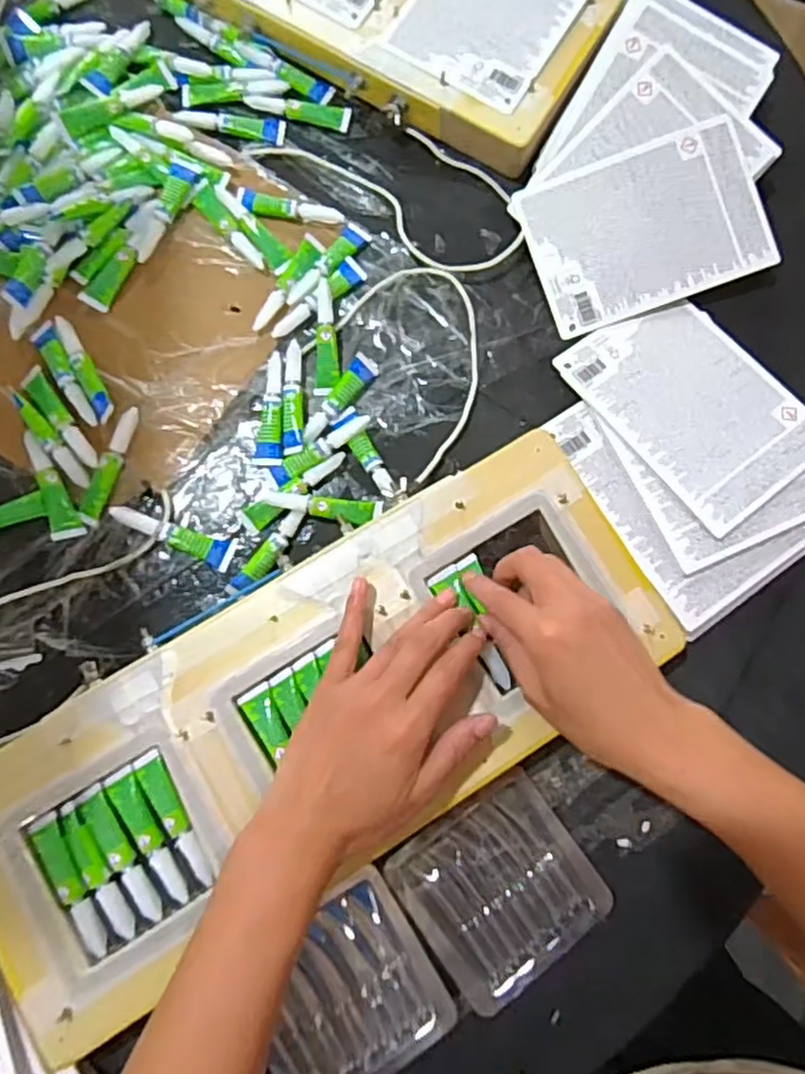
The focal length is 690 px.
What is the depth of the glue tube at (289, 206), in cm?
51.7
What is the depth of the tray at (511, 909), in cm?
42.9
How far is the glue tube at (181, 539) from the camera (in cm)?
46.1
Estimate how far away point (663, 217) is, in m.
0.510
